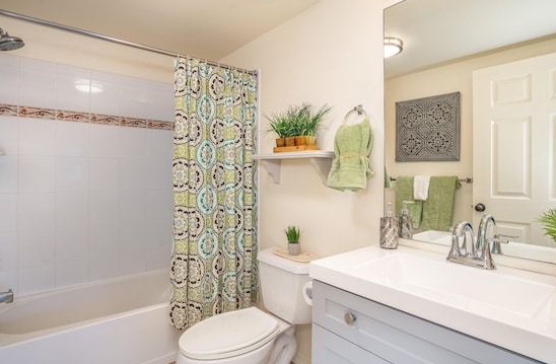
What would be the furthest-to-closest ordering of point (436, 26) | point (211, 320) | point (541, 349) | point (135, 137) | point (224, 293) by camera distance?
point (135, 137) > point (224, 293) > point (211, 320) > point (436, 26) > point (541, 349)

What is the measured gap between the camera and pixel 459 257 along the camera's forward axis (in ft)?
3.96

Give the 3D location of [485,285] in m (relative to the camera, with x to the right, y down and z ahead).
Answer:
(0.73, 0.36, 1.08)

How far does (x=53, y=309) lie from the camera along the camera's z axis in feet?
7.12

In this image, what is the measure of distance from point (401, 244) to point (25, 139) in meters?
2.52

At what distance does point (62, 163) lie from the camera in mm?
2263

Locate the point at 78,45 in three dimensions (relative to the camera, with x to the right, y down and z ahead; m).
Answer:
(-1.53, -1.05, 2.29)

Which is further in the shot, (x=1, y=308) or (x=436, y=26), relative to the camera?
(x=1, y=308)

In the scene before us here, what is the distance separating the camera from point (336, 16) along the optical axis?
67.3 inches

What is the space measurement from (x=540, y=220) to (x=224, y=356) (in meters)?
1.39

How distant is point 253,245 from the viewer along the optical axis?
7.44 ft

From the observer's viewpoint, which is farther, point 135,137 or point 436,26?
point 135,137

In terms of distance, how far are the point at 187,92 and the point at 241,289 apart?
139cm

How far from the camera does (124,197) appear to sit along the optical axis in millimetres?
2542

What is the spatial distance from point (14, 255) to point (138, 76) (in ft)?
5.27

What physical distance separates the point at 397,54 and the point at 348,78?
0.28 meters

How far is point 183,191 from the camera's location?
1.88 meters

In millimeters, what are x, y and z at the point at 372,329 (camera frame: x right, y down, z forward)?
(303, 470, 989)

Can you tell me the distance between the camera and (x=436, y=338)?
84cm

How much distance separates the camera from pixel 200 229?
195 cm

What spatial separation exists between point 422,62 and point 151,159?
2231mm

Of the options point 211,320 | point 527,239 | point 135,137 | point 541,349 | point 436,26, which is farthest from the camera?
point 135,137

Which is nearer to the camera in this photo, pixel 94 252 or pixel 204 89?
pixel 204 89
